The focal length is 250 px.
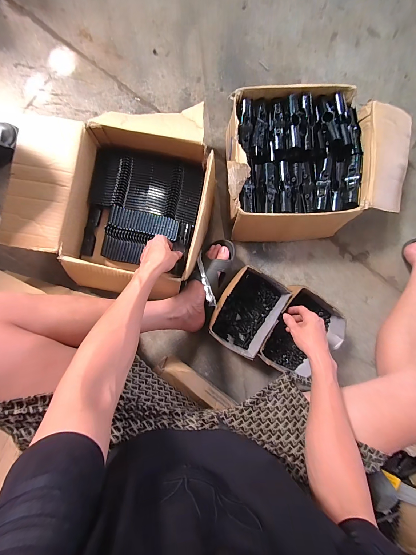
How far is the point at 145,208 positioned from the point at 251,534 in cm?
61.3

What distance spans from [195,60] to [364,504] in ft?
3.409

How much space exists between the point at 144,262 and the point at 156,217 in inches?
7.26

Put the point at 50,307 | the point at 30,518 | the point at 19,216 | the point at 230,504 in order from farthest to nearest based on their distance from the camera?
1. the point at 19,216
2. the point at 50,307
3. the point at 230,504
4. the point at 30,518

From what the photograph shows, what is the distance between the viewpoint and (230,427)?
1.492 ft

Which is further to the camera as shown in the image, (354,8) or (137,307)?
(354,8)

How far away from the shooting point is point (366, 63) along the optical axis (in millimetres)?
740

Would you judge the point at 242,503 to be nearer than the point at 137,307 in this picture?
Yes

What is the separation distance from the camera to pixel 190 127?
0.598 m

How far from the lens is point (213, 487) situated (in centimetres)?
31.0

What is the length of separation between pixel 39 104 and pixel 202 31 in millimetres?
501

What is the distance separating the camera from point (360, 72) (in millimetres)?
740

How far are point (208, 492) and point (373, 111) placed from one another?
0.821m

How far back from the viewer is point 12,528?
0.178 metres

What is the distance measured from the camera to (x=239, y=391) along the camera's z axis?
69.9cm

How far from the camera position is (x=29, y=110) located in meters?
0.682

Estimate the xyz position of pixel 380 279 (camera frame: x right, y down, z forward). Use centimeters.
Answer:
(50.5, 0.7, 73.0)

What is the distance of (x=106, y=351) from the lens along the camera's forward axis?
339 millimetres

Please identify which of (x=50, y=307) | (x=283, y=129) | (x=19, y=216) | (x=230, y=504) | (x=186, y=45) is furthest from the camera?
(x=186, y=45)

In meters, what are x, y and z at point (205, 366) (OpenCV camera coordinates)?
(-0.008, 0.246, 0.691)

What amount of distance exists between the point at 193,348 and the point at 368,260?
1.841 ft

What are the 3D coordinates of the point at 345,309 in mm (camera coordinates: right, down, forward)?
(393, 91, 715)

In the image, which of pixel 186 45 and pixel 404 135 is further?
pixel 186 45
